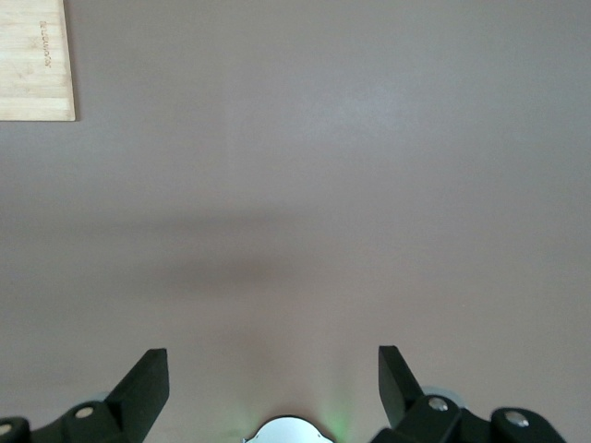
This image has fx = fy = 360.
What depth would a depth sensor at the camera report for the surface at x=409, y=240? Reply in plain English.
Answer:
Along the camera's viewing axis, the surface at x=409, y=240 is 642 mm out.
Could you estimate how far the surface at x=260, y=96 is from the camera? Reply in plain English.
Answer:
Seen from the camera, the surface at x=260, y=96 lies at a depth of 601 mm.
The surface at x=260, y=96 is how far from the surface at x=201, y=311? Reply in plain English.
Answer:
The estimated distance from the surface at x=260, y=96 to the surface at x=201, y=311 is 406 mm.
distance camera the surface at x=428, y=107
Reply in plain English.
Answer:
The depth of the surface at x=428, y=107 is 599 mm.
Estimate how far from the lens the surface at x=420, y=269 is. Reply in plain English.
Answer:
From the lens, the surface at x=420, y=269 is about 652 mm away.
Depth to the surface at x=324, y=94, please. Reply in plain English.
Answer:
From where the picture was taken, the surface at x=324, y=94 is about 598 mm away.
